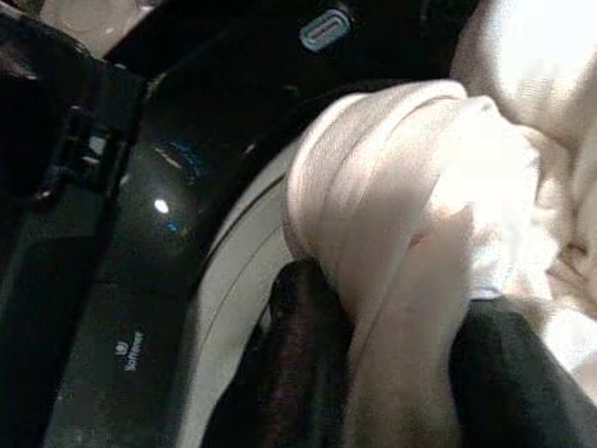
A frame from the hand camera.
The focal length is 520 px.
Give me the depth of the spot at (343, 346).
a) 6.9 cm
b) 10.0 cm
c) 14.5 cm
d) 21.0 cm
a)

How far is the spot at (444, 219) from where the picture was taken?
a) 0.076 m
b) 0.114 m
a)

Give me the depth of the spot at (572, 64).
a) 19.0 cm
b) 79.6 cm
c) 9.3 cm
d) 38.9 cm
c)

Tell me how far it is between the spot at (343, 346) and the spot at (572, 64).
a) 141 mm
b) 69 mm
b)

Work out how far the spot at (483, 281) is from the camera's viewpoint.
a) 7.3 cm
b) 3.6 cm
a)

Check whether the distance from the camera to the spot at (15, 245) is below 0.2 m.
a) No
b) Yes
a)

